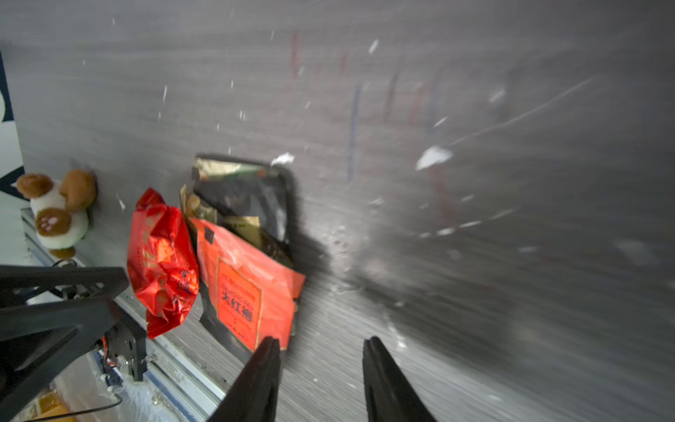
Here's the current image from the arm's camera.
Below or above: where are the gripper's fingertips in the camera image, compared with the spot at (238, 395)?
above
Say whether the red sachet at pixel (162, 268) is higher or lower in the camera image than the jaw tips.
higher
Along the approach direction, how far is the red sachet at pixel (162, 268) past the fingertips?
approx. 5.6 cm
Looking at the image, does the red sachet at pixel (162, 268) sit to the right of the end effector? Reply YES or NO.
NO
